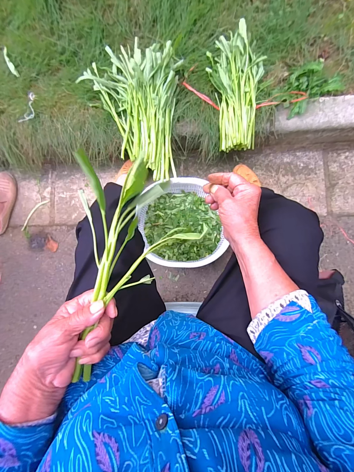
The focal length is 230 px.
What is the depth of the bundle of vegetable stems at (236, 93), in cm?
68.2
